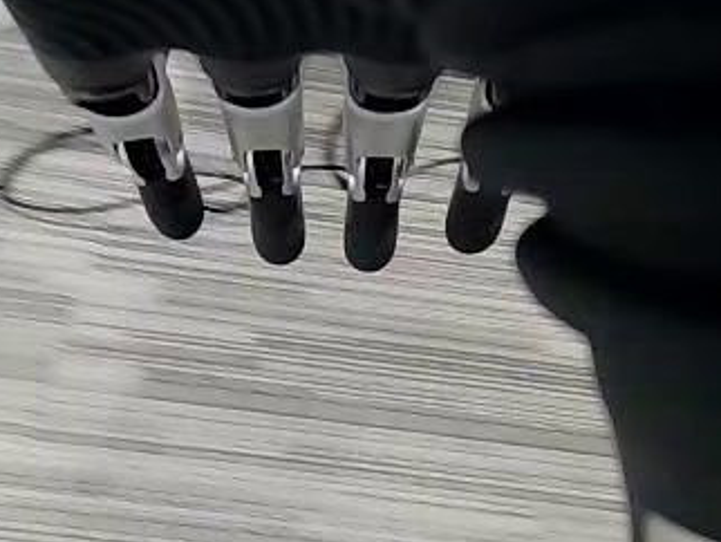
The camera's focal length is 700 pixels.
Where along the depth axis is the spot at column 610, row 225, counting from the camera (millimeters)?
64 millimeters
i need the depth for the spot at column 1, row 216
[millimeters]
706 millimeters
Is it the case that the spot at column 621, row 310 is closer to the camera than the spot at column 491, row 337? Yes or no?
Yes
The spot at column 352, row 473: more than 1000 millimeters from the lens or not? Yes or no?
No
Tell me the distance from the camera to the spot at column 204, row 236. [millimeters]
717 millimeters
Can you estimate how far the spot at column 621, row 310 is from the spot at column 610, row 225 (millimeters)?
8 millimeters
Estimate the distance from the camera to the spot at column 578, row 272. [millimeters]
69 millimeters
How far do you reckon the spot at column 204, row 236 is from the spot at column 1, row 216 (millimeters)?
205 millimeters
